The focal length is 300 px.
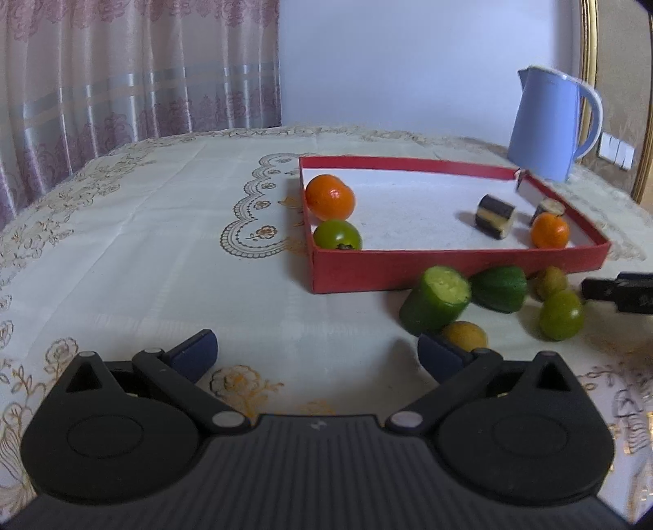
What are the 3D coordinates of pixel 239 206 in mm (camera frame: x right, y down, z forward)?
(-81, -52, 296)

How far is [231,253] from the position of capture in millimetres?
228

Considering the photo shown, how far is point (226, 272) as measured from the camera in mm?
209

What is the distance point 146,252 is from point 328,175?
169 mm

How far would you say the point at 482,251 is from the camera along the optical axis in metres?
0.18

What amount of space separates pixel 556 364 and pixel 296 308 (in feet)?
0.47

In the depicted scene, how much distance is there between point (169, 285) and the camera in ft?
0.64

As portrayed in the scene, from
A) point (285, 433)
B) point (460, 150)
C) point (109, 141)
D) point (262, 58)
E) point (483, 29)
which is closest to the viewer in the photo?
point (285, 433)

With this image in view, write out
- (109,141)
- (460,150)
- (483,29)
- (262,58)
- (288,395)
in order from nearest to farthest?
(288,395), (460,150), (109,141), (483,29), (262,58)

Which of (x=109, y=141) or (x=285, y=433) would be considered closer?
(x=285, y=433)

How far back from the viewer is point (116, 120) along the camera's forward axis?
2.081ft

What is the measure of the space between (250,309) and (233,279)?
33 mm

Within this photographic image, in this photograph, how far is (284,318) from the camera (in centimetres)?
17.6

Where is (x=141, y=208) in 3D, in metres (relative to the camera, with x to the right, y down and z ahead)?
(-0.198, -0.056, 0.293)

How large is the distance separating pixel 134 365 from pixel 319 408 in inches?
3.26

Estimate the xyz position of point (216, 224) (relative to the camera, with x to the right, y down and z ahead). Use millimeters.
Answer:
(-94, -31, 266)

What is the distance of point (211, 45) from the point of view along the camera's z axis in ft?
2.65

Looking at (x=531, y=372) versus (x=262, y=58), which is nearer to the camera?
(x=531, y=372)

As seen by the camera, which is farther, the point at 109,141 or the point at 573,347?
the point at 109,141

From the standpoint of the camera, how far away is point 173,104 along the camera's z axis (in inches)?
31.41

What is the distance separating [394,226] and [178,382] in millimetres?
227

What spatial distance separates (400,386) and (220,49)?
1183mm

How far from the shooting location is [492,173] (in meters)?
0.35
